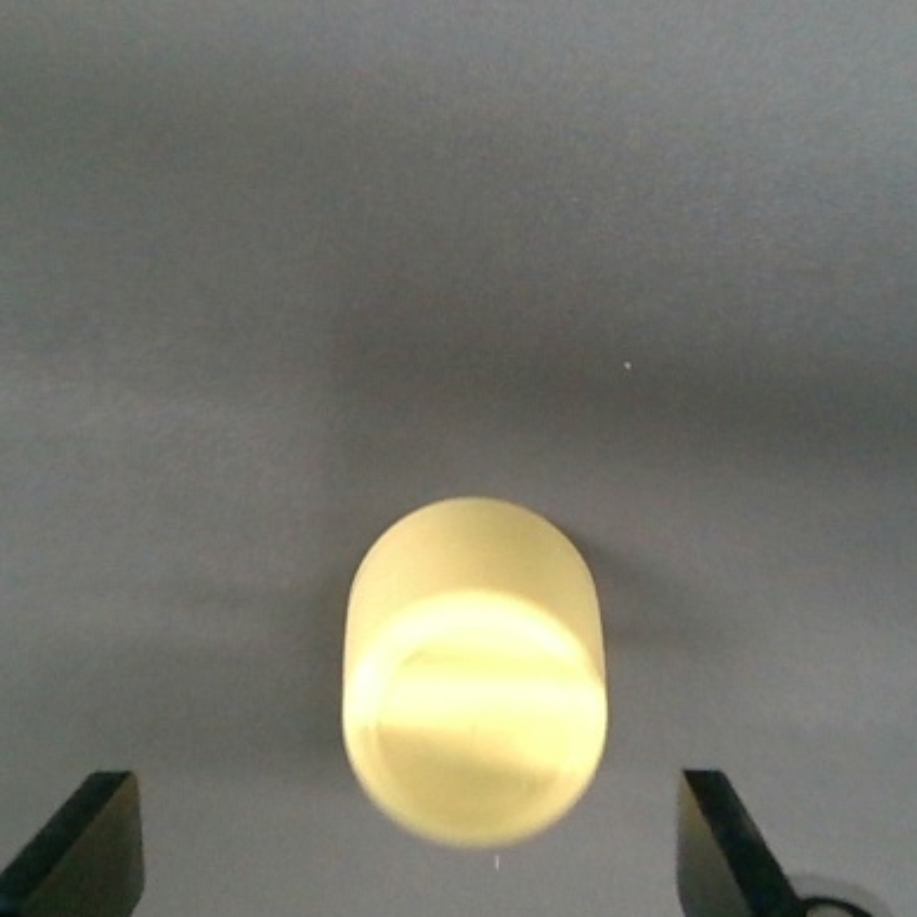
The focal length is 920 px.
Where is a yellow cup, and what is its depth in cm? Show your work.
Location: (473, 629)
Edge pixels: (346, 672), (603, 672)
Span in pixels = 603 - 346 = 257 px
True span ~ 5.5 cm
Distance = focal length * true span / span in pixels = 920 * 5.5 / 257 = 19.7 cm
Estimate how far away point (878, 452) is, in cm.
26.4
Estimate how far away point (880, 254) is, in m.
0.26
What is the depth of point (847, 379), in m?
0.26
